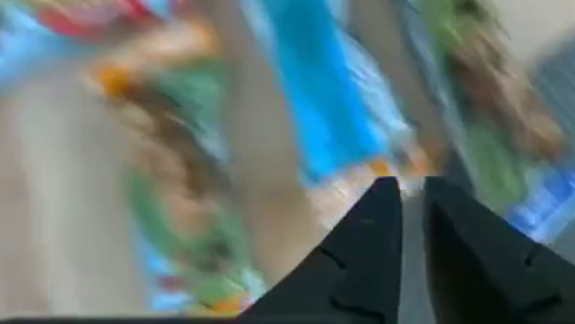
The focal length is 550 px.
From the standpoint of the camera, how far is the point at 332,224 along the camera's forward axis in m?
0.17

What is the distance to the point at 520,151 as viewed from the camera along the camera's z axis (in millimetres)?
152

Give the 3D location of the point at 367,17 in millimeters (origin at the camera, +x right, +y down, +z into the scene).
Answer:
(27, -49, 181)

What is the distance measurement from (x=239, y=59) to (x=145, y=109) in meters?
0.04

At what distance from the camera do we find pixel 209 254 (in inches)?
6.73

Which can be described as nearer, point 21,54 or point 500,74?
point 500,74

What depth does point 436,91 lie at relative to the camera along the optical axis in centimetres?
17.2

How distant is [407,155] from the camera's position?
17.4 centimetres

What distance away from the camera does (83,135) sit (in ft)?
0.64

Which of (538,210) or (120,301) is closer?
(538,210)

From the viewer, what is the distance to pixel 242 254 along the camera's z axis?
0.17m

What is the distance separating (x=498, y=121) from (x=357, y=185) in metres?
0.05

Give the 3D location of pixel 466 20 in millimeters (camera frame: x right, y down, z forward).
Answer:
(51, -40, 149)

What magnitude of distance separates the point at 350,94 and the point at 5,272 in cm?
12.9

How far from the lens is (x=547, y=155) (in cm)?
15.3

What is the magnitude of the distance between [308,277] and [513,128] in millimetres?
107

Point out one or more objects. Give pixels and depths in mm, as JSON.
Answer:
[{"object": "blue bar", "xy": [290, 49], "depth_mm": 167}]

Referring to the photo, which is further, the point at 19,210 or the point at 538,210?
the point at 19,210
